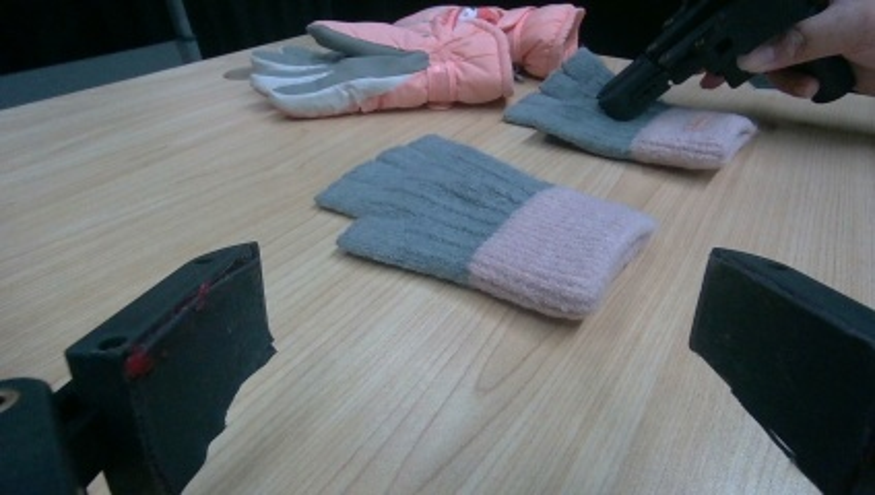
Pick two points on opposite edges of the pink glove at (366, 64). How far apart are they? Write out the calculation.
True span ≈ 20.2 cm
Endpoints: (252, 74), (509, 53)
Span in the image = √((509 − 252)² + (74 − 53)²) = 258 px
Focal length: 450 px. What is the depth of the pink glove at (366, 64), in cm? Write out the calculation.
Depth = focal length × true span / span in the image = 450 × 20.2 / 258 = 35.2 cm
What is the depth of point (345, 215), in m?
0.24
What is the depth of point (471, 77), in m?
0.34
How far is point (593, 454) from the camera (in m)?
0.13
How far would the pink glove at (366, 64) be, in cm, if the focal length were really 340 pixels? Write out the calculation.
Depth = focal length × true span / span in the image = 340 × 20.2 / 258 = 26.6 cm
